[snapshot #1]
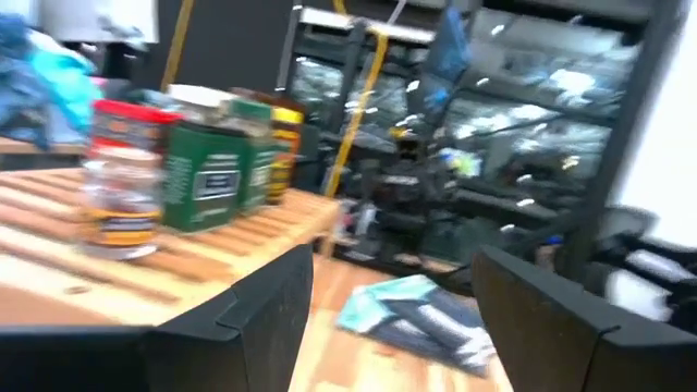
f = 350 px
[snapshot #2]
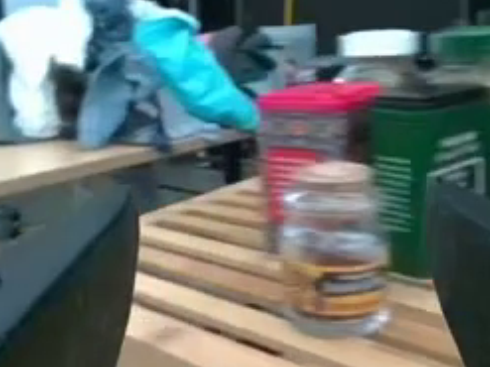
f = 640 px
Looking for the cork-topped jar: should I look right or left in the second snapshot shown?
Right.
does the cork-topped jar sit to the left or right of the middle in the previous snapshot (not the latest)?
Left.
